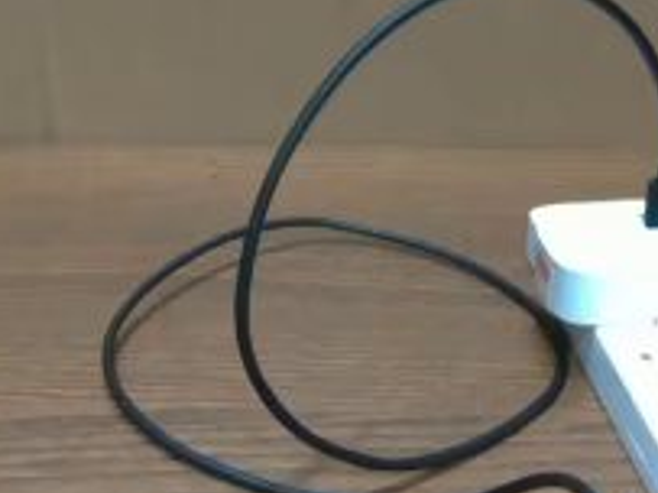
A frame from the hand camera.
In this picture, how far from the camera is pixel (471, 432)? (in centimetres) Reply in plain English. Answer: The depth of pixel (471, 432) is 40.1 centimetres.
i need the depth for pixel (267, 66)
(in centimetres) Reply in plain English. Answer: From the lens, pixel (267, 66) is about 61.4 centimetres away.
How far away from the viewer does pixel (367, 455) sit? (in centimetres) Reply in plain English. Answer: Pixel (367, 455) sits 38.4 centimetres from the camera.
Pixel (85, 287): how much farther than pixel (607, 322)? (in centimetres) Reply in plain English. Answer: Relative to the camera, pixel (85, 287) is deeper than pixel (607, 322) by 7.2 centimetres.
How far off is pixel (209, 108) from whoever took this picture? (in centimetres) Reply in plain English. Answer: Pixel (209, 108) sits 62.8 centimetres from the camera.
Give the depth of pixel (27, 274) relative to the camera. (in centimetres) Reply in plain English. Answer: Pixel (27, 274) lies at roughly 49.5 centimetres from the camera.
